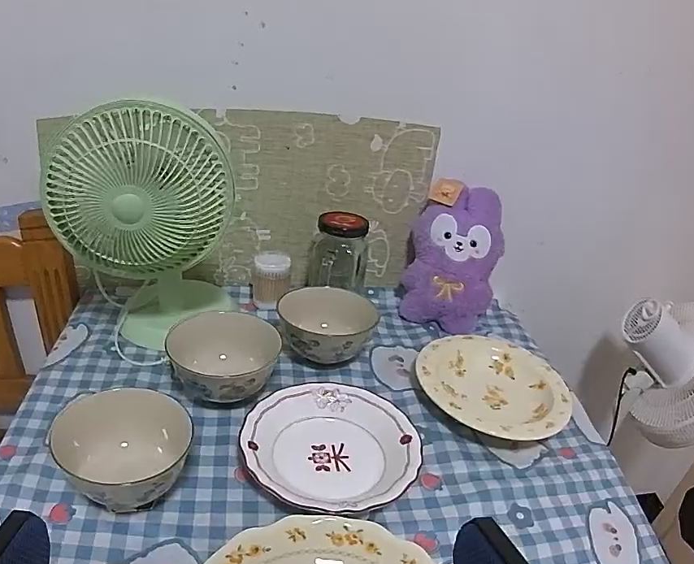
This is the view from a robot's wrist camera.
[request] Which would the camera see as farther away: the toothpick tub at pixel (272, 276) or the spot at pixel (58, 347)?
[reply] Probably the toothpick tub at pixel (272, 276).
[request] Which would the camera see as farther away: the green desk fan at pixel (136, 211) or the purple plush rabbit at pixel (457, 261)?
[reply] Probably the purple plush rabbit.
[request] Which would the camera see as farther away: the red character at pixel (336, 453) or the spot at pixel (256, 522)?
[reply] Probably the red character at pixel (336, 453).
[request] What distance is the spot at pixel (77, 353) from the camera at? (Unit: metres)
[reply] About 0.579 metres.
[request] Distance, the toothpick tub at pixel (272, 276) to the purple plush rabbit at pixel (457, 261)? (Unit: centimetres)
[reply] Just about 26.9 centimetres.
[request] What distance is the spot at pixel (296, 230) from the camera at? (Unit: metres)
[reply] The camera is 0.774 metres from the spot at pixel (296, 230).
